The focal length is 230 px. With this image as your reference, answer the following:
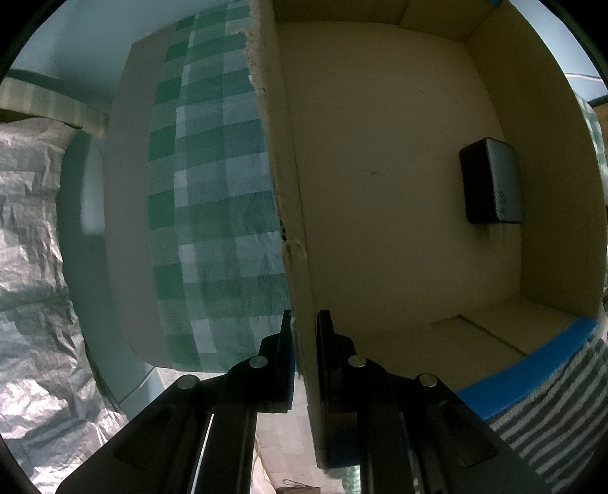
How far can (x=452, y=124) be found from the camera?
147 mm

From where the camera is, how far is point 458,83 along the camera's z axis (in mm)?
142

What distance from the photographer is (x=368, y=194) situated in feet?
0.509

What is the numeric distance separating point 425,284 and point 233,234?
14.7 centimetres

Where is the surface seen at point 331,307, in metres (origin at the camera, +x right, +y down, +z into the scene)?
(0.020, 0.037, 0.162)

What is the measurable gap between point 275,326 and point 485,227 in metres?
0.193

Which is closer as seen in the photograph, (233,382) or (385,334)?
(233,382)

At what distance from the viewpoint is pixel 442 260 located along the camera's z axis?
158 millimetres

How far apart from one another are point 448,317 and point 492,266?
0.210 feet

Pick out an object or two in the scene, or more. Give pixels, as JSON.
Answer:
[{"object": "cardboard box", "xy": [293, 236]}]

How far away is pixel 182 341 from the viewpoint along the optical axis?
16.9 cm

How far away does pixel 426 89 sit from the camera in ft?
0.474

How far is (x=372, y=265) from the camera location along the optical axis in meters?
0.160

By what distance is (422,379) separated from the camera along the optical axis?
6.2 centimetres

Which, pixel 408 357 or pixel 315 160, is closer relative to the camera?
pixel 408 357

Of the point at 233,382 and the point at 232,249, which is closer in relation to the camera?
the point at 233,382

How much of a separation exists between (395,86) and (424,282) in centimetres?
16.3

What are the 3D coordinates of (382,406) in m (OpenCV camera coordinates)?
(0.023, 0.043, 0.054)
